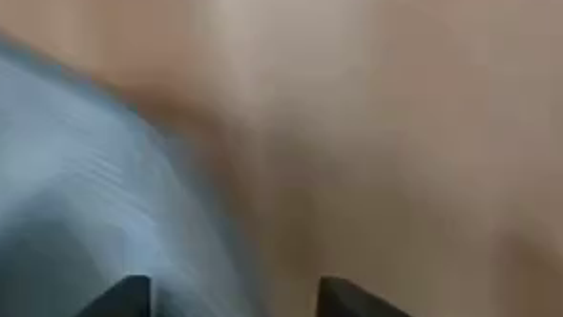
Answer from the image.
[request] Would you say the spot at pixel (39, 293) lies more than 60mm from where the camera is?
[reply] yes
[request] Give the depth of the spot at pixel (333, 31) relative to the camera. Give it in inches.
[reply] 6.2
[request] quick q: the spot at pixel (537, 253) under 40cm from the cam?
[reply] yes
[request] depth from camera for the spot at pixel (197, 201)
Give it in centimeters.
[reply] 13.7
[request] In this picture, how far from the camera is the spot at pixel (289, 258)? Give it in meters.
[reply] 0.159
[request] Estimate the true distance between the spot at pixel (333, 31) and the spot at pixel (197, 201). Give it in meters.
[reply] 0.055
